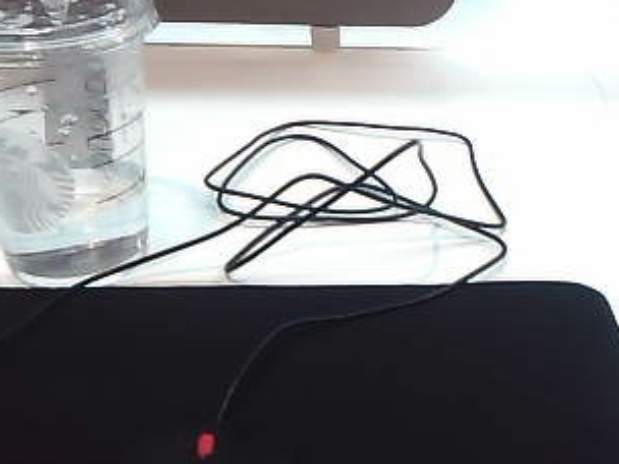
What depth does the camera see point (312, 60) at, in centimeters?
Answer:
About 69.0 cm.
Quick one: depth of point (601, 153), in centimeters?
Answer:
About 54.1 cm.
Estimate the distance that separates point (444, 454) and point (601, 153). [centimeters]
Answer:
About 27.9 cm.
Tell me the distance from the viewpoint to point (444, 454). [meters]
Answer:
About 0.326 m.
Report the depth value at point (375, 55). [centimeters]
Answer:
About 69.6 cm.
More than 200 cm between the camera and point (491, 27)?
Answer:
No.
